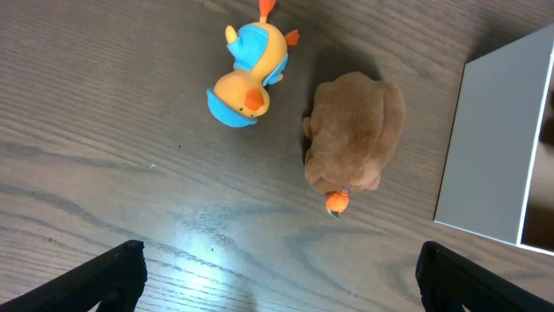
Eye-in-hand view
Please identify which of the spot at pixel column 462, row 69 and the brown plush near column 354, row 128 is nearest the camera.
the brown plush near column 354, row 128
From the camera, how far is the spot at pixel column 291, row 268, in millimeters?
298 millimeters
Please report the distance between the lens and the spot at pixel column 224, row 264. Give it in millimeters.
291 millimeters
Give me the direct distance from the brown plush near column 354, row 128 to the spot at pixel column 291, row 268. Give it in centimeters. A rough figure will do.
16 centimeters
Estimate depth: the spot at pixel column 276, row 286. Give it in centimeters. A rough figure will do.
30 centimeters
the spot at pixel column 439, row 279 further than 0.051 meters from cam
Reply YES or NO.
YES
